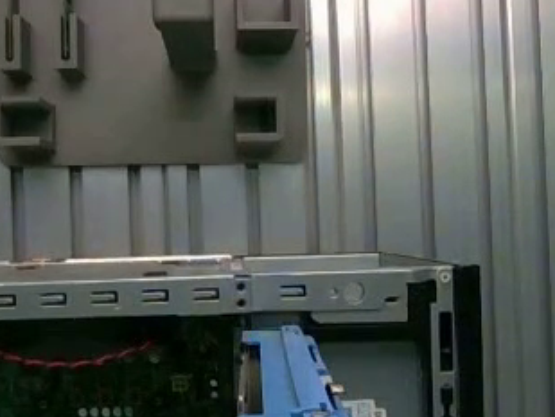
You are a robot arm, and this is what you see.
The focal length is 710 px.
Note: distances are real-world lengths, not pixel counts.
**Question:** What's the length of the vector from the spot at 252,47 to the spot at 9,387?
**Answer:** The distance is about 27.2 cm.

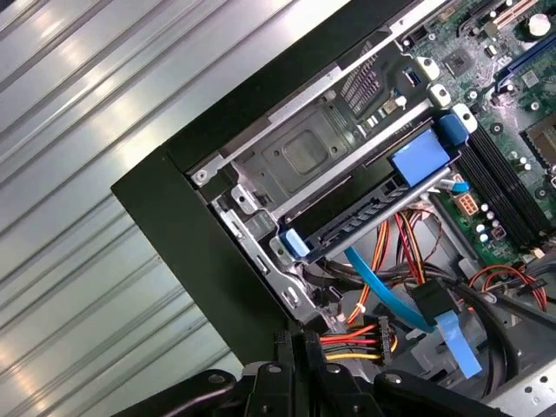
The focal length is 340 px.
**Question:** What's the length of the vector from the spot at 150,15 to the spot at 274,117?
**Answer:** The distance is about 25.6 cm.

